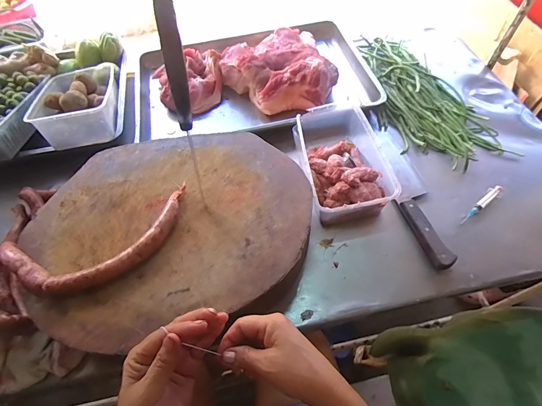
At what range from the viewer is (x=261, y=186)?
1.807 ft

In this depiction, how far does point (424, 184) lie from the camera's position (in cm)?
63.2

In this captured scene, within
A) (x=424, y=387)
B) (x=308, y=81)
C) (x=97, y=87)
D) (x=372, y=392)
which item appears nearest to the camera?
(x=424, y=387)

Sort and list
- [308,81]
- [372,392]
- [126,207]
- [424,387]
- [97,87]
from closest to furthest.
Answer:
[126,207] < [424,387] < [308,81] < [97,87] < [372,392]

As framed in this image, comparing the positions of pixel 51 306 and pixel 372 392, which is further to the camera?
pixel 372 392

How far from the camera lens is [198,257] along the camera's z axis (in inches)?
18.94

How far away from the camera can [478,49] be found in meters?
1.327

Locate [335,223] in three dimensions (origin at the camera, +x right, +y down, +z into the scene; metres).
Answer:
(0.123, 0.039, 0.597)

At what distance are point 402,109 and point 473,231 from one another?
318mm

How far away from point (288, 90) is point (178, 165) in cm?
32.9

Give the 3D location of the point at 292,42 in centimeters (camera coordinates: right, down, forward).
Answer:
(5.3, -40.3, 78.6)

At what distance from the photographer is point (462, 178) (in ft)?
2.115

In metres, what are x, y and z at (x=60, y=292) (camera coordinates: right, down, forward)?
(-0.298, 0.127, 0.443)

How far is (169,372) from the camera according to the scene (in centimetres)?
29.6

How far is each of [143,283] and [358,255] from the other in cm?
36.6

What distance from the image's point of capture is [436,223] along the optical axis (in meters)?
0.576

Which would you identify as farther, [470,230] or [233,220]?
[470,230]

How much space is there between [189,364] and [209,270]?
0.490 feet

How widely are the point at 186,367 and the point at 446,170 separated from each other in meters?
0.611

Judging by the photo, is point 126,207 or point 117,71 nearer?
point 126,207

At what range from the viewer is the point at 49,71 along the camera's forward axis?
80.9cm

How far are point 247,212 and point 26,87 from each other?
63.7cm

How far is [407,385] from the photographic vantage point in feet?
2.151
